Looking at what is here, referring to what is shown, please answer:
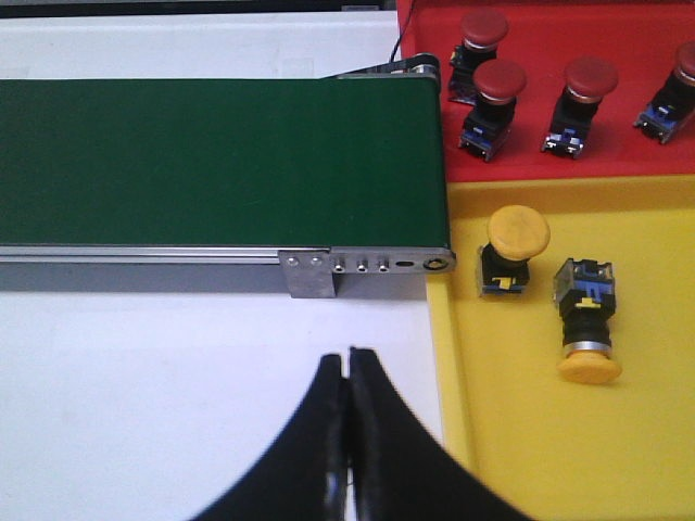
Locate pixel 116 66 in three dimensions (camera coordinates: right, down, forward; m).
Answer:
(-0.225, -0.179, 0.533)

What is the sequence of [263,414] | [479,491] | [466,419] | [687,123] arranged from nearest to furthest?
[479,491] → [466,419] → [263,414] → [687,123]

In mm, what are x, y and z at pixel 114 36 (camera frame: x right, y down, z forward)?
(-236, -218, 556)

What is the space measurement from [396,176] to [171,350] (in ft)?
0.67

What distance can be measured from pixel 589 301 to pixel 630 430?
86 millimetres

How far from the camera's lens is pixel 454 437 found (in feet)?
1.06

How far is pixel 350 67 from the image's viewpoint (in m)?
0.52

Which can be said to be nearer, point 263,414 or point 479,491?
point 479,491

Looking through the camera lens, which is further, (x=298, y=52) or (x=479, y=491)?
(x=298, y=52)

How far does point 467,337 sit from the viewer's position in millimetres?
380

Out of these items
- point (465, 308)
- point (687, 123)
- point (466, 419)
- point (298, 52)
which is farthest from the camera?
point (298, 52)

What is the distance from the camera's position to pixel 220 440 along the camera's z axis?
354mm

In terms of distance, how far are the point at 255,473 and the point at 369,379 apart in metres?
0.03

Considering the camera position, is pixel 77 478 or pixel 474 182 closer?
pixel 77 478

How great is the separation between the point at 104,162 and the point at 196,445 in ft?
0.68

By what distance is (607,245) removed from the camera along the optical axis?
40.9 centimetres

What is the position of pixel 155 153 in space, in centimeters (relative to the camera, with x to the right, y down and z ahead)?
(-13.5, -6.7, 38.4)

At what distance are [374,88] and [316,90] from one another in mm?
44

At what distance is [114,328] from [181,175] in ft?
0.41

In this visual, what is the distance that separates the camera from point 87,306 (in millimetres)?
407

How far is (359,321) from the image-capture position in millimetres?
393

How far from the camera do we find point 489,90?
393 mm

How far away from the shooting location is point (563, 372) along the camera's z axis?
0.35 meters
